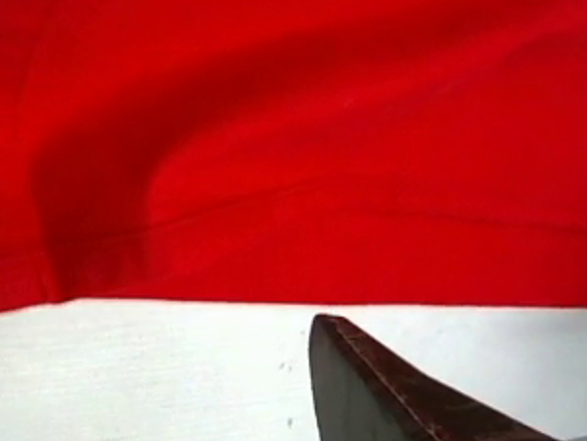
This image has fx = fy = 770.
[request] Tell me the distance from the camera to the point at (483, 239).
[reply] 34.3 cm.
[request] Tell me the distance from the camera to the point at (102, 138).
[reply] 20.3 cm.
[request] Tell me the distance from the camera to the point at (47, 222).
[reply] 20.0 cm.
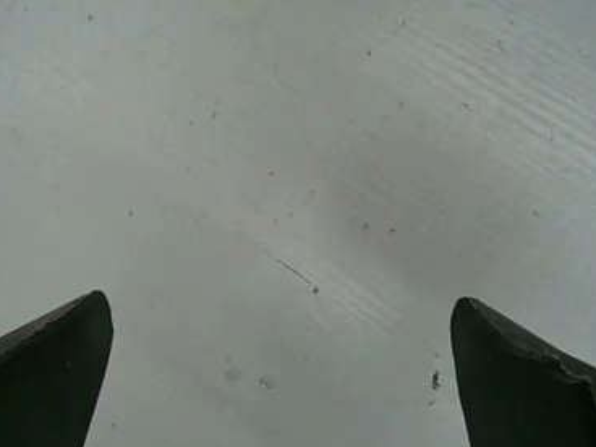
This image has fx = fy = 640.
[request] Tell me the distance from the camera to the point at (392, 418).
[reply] 26.7 cm.
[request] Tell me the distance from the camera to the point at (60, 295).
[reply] 29.9 cm.
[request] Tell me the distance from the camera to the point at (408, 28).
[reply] 24.6 cm.
